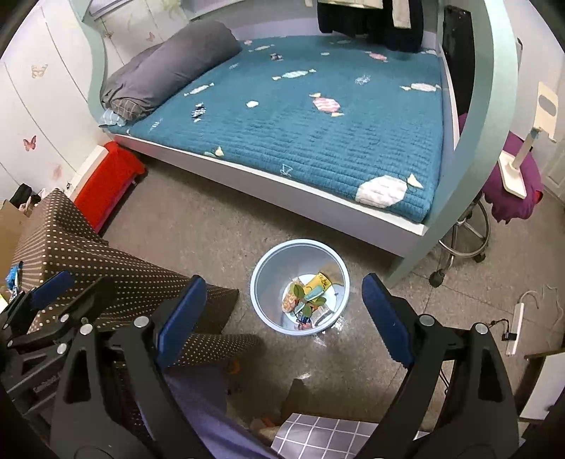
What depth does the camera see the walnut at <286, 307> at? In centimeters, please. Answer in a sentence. I can't find the walnut in this picture.
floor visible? yep
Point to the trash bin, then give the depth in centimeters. <262, 299>, 56.9 centimeters
